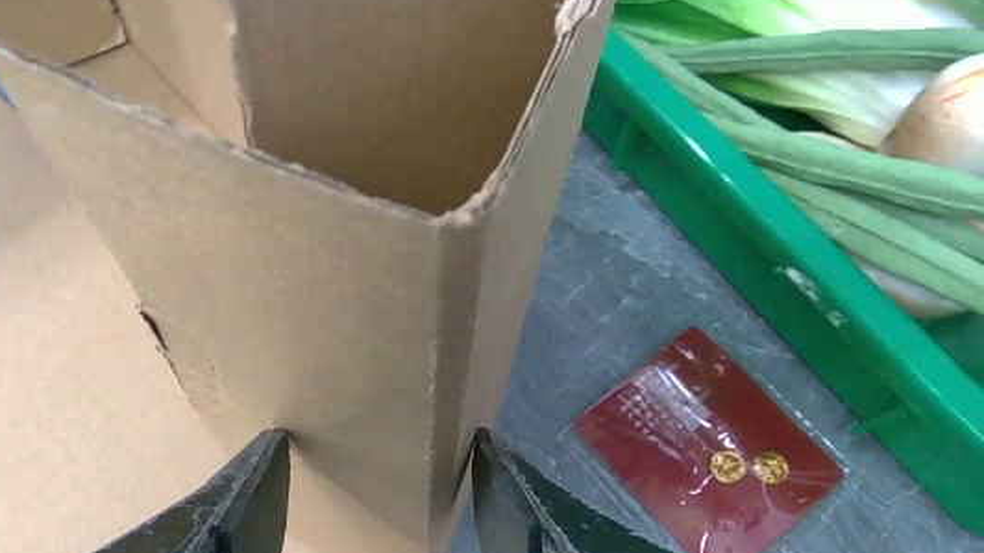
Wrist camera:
1. Which half of the picture would contain the small red packet seen at <701, 446>, right or left, after a flip that keeps the top and bottom edges where they are?
[A] right [B] left
B
2. Does the small red packet seen at <701, 446> come before or after the image centre in a left-to-right scan?
[A] before [B] after
B
